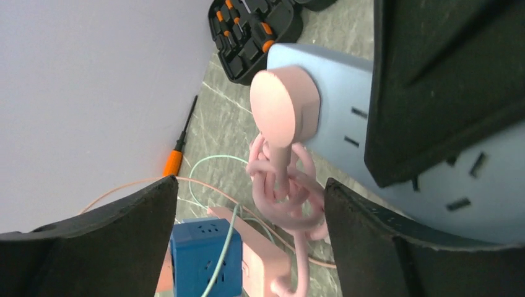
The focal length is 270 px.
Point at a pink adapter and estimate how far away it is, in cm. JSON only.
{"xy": [285, 99], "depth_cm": 10.9}
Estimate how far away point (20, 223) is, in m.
0.408
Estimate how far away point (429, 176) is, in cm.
8.5
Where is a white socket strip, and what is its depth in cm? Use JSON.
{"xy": [467, 202], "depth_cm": 7.8}
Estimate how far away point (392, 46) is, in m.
0.077
